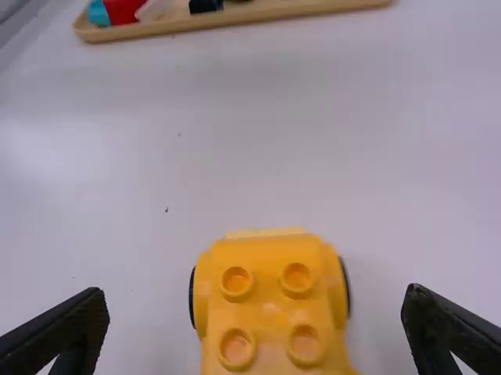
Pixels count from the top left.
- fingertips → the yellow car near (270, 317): 0.016 m.
